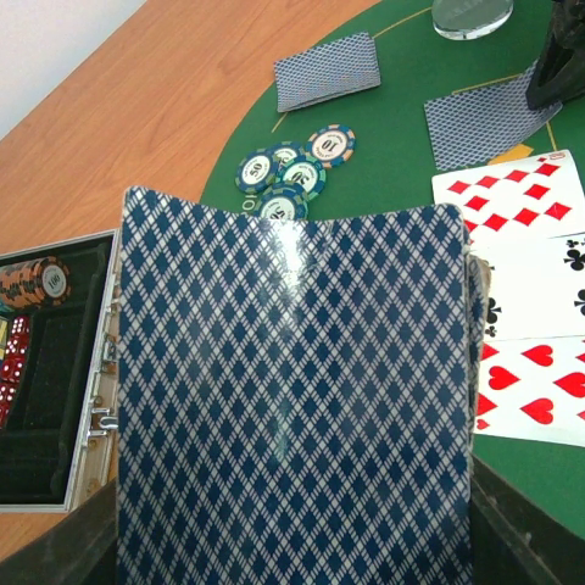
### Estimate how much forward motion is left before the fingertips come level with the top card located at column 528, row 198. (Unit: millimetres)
220 millimetres.

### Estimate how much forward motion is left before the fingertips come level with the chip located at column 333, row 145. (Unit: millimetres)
307 millimetres.

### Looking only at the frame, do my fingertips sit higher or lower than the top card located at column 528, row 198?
Lower.

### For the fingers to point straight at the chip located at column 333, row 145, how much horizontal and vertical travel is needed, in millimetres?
22 millimetres to the right, then 22 millimetres up.

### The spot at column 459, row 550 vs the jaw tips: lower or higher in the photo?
Lower.

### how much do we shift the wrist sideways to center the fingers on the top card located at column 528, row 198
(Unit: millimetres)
138 millimetres to the right.

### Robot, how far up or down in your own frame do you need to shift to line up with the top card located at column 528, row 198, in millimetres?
3 millimetres up.

